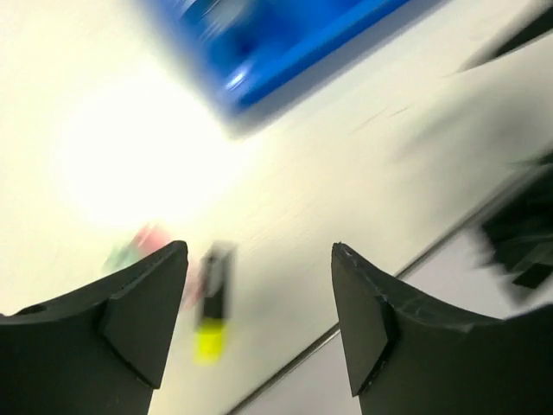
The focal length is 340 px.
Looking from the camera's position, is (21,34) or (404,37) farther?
(404,37)

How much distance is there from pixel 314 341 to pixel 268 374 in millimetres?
60

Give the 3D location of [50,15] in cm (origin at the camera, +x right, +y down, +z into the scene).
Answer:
(-20.4, -18.1, 31.1)

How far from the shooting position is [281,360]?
0.35 meters

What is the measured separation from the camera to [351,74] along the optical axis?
14.33 inches

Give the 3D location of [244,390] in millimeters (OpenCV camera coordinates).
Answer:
(-27, 185, 347)

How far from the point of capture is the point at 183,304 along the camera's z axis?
1.101ft

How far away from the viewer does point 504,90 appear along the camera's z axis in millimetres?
397

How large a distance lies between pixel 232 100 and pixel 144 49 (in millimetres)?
103

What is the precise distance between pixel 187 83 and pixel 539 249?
0.44 meters

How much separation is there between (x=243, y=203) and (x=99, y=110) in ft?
0.54

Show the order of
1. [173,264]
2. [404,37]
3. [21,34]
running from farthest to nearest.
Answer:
[404,37], [21,34], [173,264]

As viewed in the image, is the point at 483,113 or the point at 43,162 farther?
the point at 483,113

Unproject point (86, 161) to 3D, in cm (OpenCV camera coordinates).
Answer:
(-17.3, -4.7, 31.8)

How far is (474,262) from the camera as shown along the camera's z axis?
39.1 cm

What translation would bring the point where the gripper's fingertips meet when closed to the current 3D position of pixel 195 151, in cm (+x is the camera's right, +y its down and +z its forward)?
(-6.8, -7.5, 18.7)

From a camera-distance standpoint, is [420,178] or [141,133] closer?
[141,133]

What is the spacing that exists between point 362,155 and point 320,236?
99mm

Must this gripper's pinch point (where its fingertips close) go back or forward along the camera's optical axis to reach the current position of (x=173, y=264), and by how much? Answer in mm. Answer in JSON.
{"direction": "back", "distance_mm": 20}

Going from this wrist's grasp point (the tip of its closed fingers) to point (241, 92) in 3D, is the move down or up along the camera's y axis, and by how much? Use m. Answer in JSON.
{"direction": "up", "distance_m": 0.115}

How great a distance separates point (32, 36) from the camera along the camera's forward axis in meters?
0.31

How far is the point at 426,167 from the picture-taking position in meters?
0.38

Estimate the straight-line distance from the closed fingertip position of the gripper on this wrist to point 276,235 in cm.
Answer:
20.3

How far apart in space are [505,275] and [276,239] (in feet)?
0.92

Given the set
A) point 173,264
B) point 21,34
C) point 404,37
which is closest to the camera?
point 173,264

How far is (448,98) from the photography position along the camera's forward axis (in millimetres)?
384

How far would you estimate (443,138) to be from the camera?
0.38 meters
